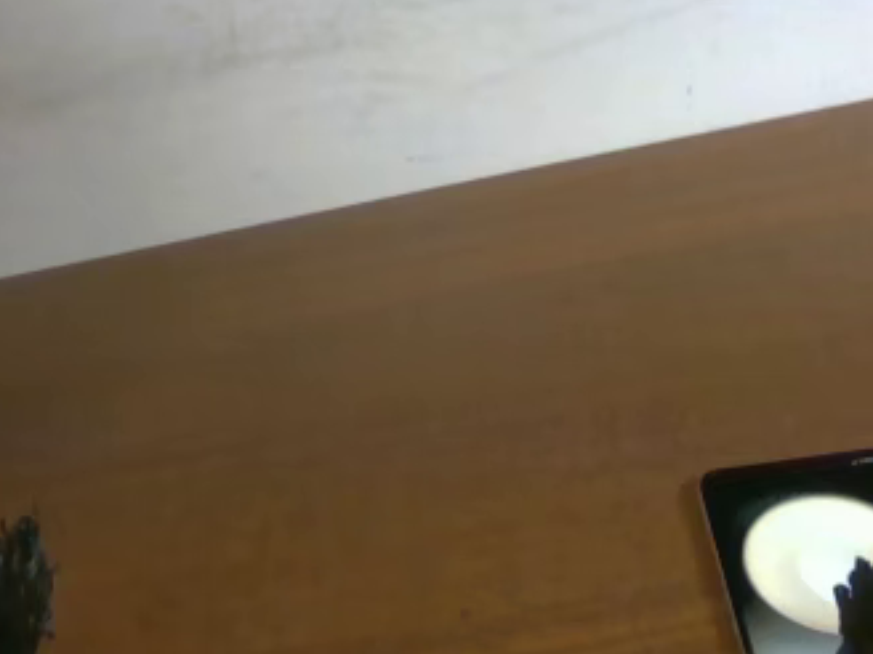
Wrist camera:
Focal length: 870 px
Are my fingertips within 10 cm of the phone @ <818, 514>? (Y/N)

N

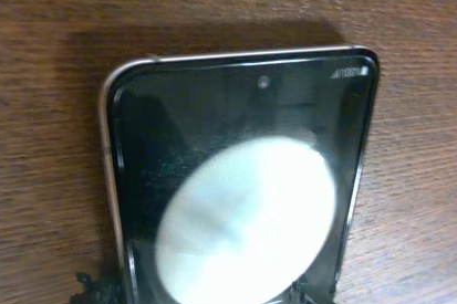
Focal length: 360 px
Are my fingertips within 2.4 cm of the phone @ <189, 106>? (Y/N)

N

